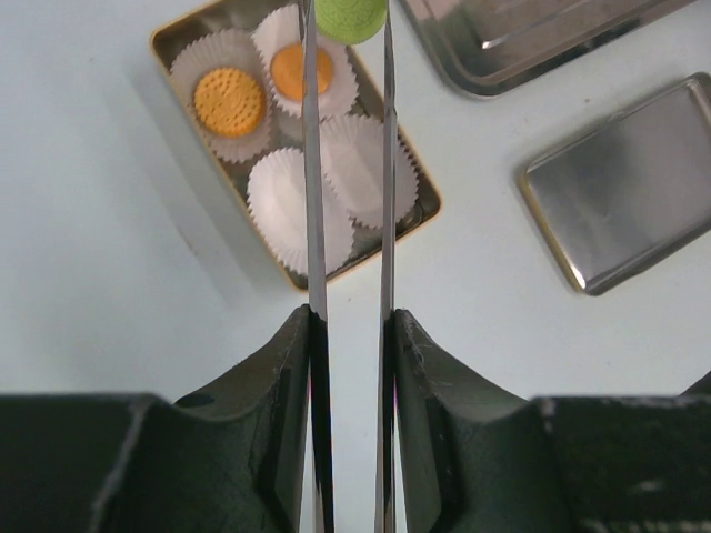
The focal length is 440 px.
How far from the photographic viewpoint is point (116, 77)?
308 millimetres

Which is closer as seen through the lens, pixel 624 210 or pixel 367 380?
pixel 367 380

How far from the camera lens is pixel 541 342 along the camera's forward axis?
34.1 cm

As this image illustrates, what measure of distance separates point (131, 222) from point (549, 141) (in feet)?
1.072

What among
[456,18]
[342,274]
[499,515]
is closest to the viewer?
[499,515]

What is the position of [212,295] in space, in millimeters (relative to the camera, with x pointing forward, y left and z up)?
(309, 104, -19)

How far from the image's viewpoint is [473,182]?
13.41 inches

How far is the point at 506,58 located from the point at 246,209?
0.245m

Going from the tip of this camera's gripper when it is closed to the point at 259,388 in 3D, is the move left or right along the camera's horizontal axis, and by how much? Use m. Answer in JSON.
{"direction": "left", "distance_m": 0.017}

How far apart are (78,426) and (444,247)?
0.315m

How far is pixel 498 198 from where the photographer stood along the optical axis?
343mm

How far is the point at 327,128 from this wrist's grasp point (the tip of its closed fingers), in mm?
198

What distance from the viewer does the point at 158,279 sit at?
0.999 feet

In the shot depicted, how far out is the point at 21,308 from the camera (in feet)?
0.955

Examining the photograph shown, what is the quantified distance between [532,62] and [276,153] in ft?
0.731

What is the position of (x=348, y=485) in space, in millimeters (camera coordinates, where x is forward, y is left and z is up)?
(315, 8, -157)

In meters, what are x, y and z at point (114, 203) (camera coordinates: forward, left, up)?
(0.303, 0.172, 0.047)

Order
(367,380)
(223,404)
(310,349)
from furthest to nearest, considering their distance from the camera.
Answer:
(367,380)
(310,349)
(223,404)

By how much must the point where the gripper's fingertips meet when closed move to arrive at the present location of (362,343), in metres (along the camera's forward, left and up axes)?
(0.172, -0.004, -0.037)

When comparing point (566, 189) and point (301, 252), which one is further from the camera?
point (566, 189)

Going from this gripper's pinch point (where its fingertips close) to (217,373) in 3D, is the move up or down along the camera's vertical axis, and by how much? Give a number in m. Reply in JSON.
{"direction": "down", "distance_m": 0.056}

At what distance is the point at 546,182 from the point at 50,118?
370 millimetres

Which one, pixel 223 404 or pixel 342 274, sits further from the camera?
pixel 342 274

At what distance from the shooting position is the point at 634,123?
362mm

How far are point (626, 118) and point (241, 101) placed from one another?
31.3cm

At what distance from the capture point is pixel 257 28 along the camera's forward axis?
301 mm

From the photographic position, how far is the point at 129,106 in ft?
1.011
